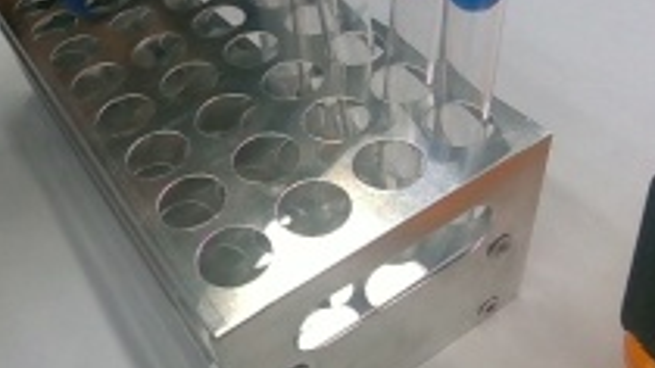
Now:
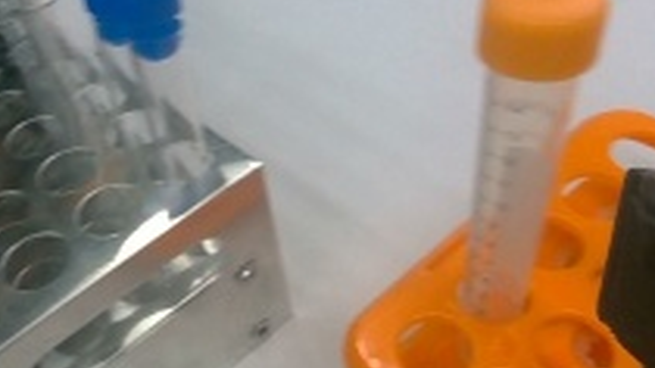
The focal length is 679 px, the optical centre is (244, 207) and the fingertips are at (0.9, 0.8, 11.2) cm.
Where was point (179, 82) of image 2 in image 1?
[494, 36]
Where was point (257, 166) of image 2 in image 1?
[546, 135]
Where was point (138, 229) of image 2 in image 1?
[421, 186]
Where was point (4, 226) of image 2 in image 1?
[273, 168]
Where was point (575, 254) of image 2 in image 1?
out of view
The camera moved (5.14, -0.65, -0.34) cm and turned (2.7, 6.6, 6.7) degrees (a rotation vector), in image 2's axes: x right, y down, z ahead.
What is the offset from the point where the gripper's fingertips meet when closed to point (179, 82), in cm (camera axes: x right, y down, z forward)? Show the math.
In image 1: (494, 36)
Lens distortion: small
Without the rotation = (494, 36) rotated by (-2.7, -6.6, -6.7) degrees = (388, 52)
Parallax in x = 388 − 179 = 209 px
Pixels from centre = 388 − 244 = 144 px
Depth = (focal length × move right − pixels from centre × move ahead) / parallax = (679 × 5.14 − 144 × (-0.34)) / 209 = (3490.06 − (-48.96)) / 209 = 3539.02 / 209 = 16.9 cm
Right of the camera = (x − centre x) × depth / focal length = (179 − 244) × 16.9 / 679 = -1.6 cm
Down from the camera = (y − centre y) × depth / focal length = (82 − 207) × 16.9 / 679 = -3.1 cm
From the fingertips = (right, down, depth) − fingertips = (-1.6, -3.1, 16.9) − (0.9, 0.8, 11.2) = (-2.5, -3.9, 5.7) cm
Between the fingers? no
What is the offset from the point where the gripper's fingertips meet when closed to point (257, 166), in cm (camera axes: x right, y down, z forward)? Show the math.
In image 1: (546, 135)
Lens distortion: small
Without the rotation = (546, 135) rotated by (-2.7, -6.6, -6.7) degrees = (447, 141)
Parallax in x = 447 − 257 = 190 px
Pixels from centre = 447 − 244 = 203 px
Depth = (focal length × move right − pixels from centre × move ahead) / parallax = (679 × 5.14 − 203 × (-0.34)) / 190 = (3490.06 − (-69.02)) / 190 = 3559.08 / 190 = 18.7 cm
Right of the camera = (x − centre x) × depth / focal length = (257 − 244) × 18.7 / 679 = 0.4 cm
Down from the camera = (y − centre y) × depth / focal length = (166 − 207) × 18.7 / 679 = -1.1 cm
From the fingertips = (right, down, depth) − fingertips = (0.4, -1.1, 18.7) − (0.9, 0.8, 11.2) = (-0.5, -1.9, 7.5) cm
Between the fingers? no
